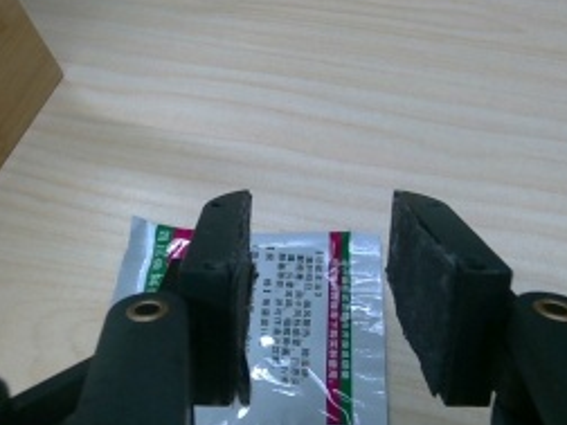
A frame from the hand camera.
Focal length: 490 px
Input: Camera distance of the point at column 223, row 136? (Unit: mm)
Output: ~190 millimeters
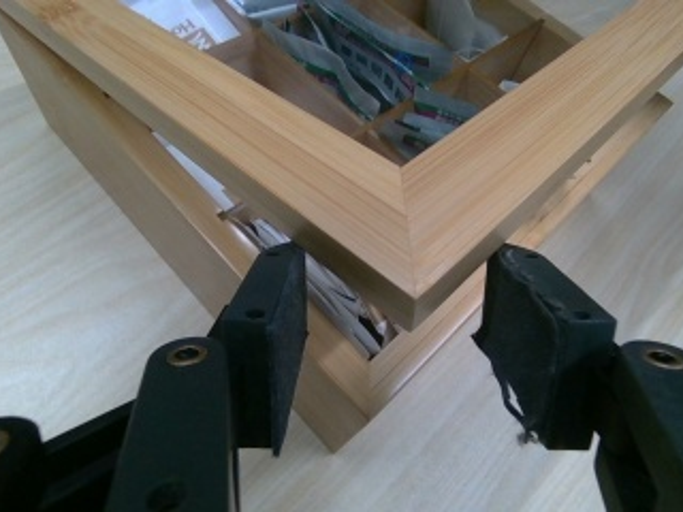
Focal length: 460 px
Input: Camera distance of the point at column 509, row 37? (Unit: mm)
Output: ~234 millimeters
